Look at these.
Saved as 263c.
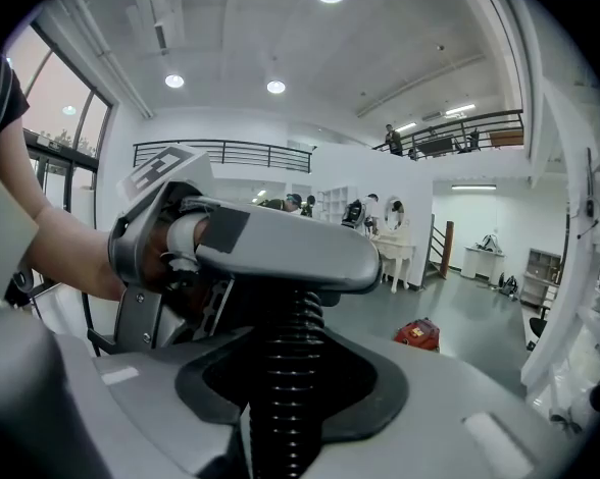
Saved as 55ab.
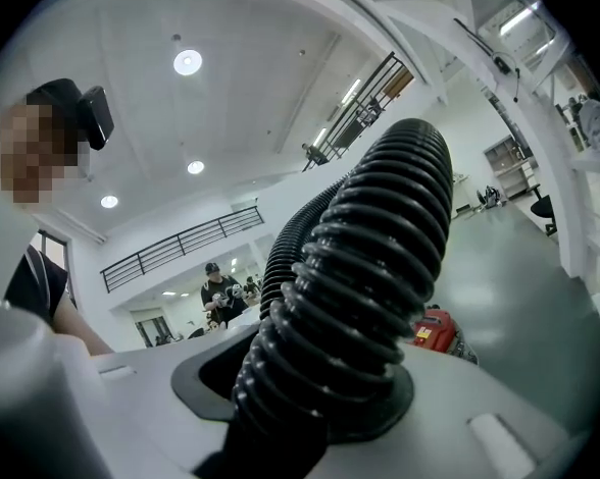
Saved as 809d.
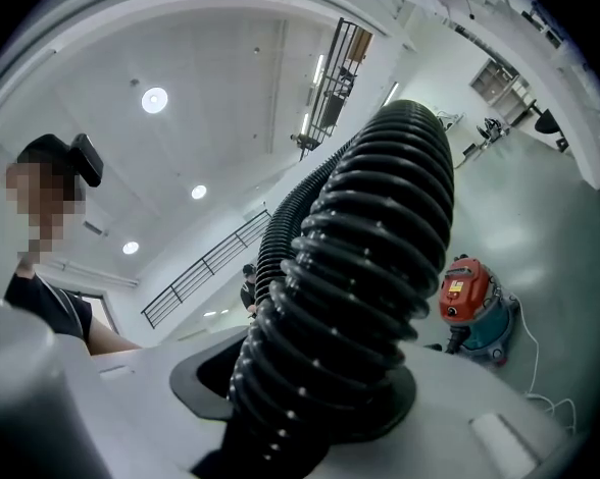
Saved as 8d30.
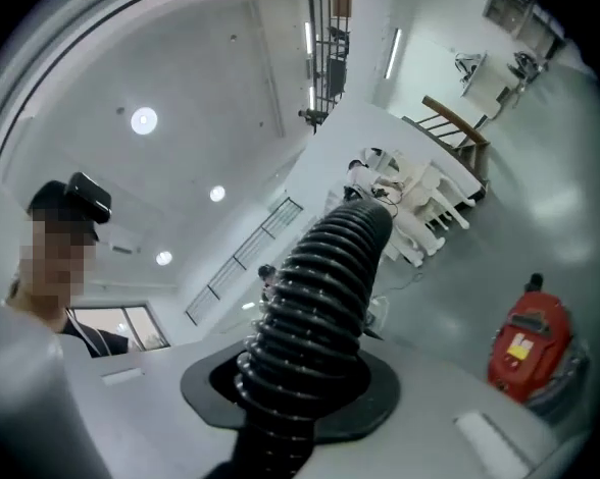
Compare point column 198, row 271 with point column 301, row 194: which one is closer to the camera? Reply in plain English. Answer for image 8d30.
Point column 301, row 194 is closest.

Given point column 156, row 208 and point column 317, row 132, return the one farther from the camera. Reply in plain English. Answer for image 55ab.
Point column 317, row 132 is the farther one.

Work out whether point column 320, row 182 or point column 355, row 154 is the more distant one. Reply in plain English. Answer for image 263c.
I think point column 320, row 182.

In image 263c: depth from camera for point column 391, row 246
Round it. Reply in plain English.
About 2.3 metres.

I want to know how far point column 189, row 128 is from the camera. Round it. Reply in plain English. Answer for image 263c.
3.9 metres from the camera.

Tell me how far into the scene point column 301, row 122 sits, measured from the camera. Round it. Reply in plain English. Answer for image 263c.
Close to 5.4 metres.

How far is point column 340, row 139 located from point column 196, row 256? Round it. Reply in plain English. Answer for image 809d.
~5.7 metres

